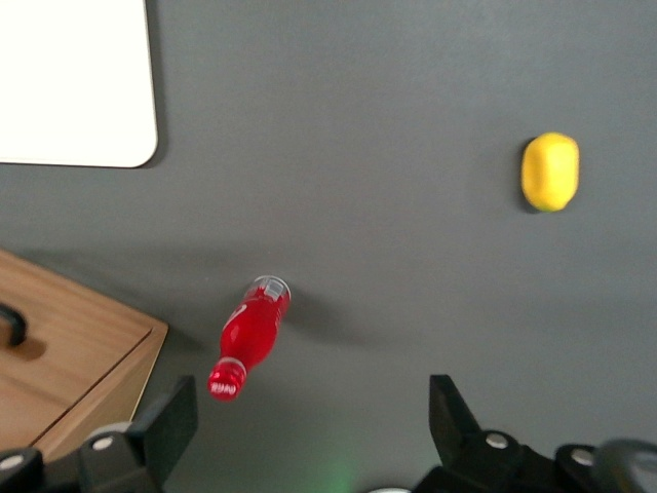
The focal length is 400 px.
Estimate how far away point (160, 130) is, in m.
0.428
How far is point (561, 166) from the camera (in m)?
0.390
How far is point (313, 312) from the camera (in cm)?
48.6
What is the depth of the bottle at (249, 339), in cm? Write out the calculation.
True span ≈ 4.8 cm
Endpoints: (225, 324), (269, 351)
Apparent span = √((269 − 225)² + (351 − 324)²) = 52 px
Distance = focal length × true span ÷ apparent span = 400 × 4.8 ÷ 52 = 36.9 cm
